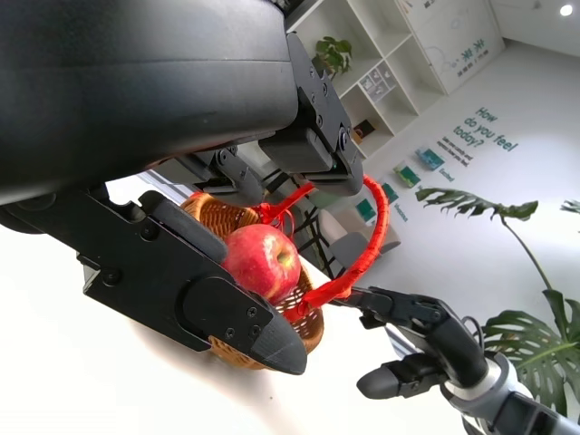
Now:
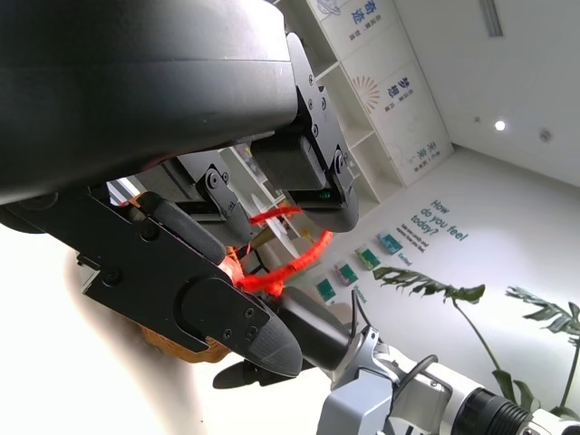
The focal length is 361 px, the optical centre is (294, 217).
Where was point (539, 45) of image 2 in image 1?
out of view
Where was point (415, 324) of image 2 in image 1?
[458, 241]
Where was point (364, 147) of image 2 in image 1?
[401, 54]
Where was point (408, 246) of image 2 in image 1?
[450, 161]
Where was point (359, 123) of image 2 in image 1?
[394, 26]
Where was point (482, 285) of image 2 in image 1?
[535, 202]
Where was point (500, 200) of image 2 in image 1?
[558, 102]
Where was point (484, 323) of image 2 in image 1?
[535, 241]
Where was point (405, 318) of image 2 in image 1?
[448, 235]
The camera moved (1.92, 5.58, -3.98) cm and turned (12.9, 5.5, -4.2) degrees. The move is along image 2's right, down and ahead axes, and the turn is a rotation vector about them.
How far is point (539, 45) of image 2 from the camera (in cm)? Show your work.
In image 1: out of view, so can't triangulate
Estimated depth: about 226.9 cm
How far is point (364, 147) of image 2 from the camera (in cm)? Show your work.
In image 1: (401, 54)
Lens distortion: small
Corrected for the turn = (401, 54) rotated by (-12.9, -5.5, 4.2) degrees = (366, 153)
Shift in y = 153 - 147 = 6 px, too small to triangulate
Estimated depth: about 404.2 cm
